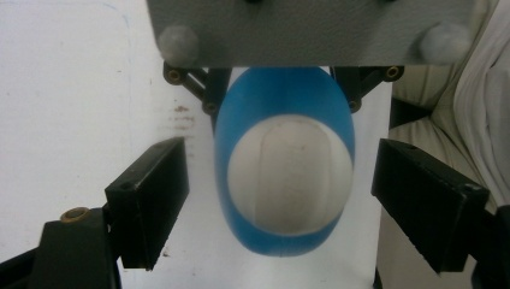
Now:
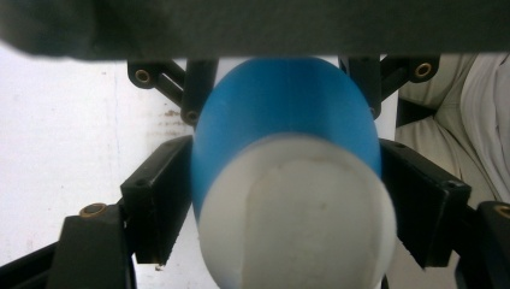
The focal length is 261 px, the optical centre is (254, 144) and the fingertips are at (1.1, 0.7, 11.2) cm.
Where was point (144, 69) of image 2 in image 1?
[176, 70]
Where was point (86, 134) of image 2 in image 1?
[100, 127]
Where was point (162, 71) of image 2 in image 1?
[189, 72]
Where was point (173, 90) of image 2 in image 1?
[197, 88]
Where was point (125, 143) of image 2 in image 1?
[137, 136]
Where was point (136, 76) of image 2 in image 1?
[169, 75]
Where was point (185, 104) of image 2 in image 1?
[206, 98]
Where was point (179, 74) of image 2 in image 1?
[203, 75]
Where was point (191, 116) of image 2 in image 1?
[210, 107]
